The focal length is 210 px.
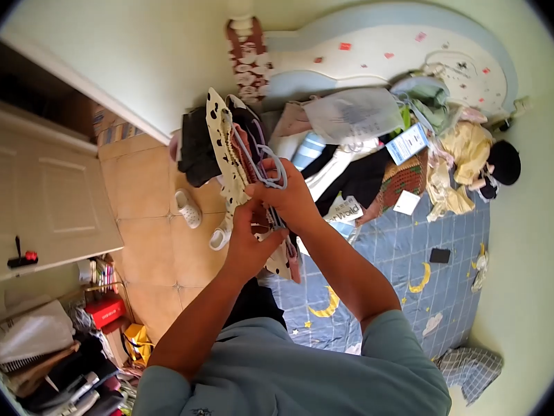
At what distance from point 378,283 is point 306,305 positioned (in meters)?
0.634

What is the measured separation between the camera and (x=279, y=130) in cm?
81.6

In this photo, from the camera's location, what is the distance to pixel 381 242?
0.890m

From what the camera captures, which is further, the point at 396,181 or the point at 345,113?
the point at 396,181

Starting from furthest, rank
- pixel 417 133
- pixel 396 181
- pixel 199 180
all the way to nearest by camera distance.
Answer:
pixel 199 180 > pixel 396 181 > pixel 417 133

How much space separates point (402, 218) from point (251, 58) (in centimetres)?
90.8

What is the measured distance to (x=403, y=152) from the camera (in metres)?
0.716

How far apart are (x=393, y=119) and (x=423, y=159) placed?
303 mm

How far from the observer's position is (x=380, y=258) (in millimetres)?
891

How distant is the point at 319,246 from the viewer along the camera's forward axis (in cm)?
33.0

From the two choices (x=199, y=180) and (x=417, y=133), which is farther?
(x=199, y=180)

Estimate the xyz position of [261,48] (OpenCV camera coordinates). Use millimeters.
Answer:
(-38, -421, 447)

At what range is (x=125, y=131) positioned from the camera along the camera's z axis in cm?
133.2

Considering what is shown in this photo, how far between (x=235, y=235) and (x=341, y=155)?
484 mm

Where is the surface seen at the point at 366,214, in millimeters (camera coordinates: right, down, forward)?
(351, 27, 785)

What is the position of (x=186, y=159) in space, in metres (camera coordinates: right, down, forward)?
(-0.413, -0.223, 0.893)

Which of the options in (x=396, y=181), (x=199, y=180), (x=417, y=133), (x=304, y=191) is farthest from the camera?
(x=199, y=180)

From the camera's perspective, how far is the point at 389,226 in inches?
34.92

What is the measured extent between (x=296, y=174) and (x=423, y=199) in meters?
0.883

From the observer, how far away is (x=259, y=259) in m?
0.339

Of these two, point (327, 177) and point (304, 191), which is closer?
point (304, 191)

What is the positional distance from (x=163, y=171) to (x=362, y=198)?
1295mm

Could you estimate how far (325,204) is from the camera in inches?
30.68
